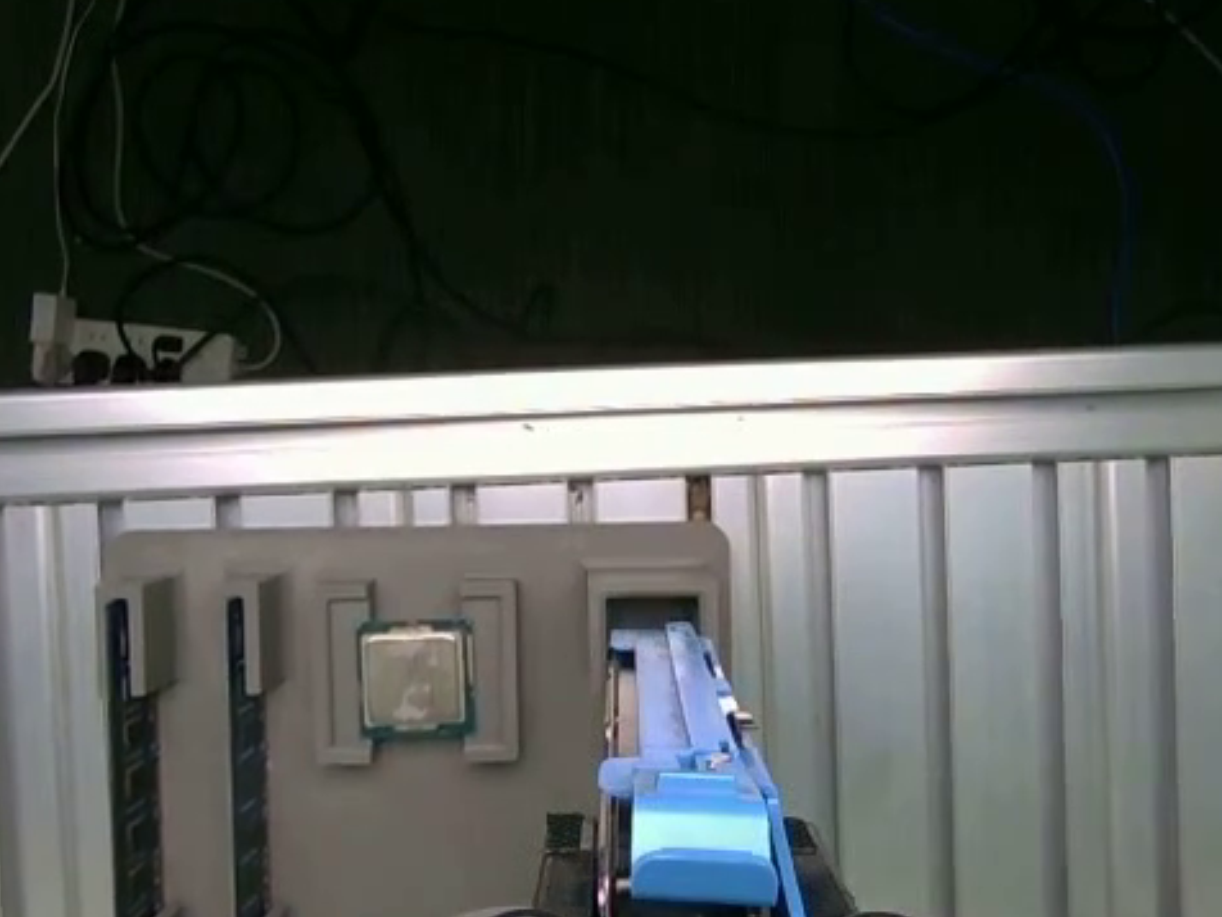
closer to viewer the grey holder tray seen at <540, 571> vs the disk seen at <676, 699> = The disk.
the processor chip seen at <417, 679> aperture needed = 3.5 cm.
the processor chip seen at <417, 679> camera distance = 32.6 cm.
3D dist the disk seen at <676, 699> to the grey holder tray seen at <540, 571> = 14.8 cm.
